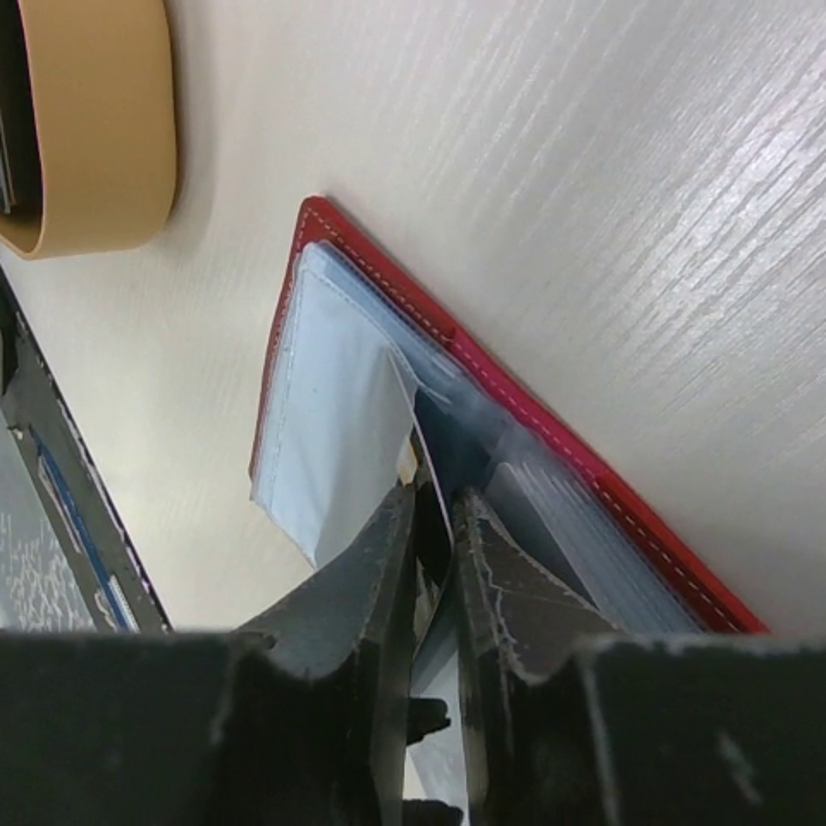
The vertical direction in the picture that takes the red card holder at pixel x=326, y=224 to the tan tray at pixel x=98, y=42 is up.
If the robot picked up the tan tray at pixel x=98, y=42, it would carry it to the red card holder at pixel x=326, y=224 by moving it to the right in the frame.
